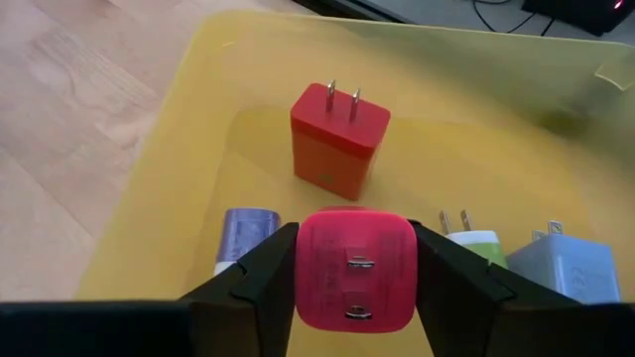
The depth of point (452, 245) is three inches.
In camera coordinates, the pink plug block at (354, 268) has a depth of three inches.
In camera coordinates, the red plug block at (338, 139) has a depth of six inches.
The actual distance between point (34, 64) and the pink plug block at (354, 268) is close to twelve inches.
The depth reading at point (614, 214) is seven inches.
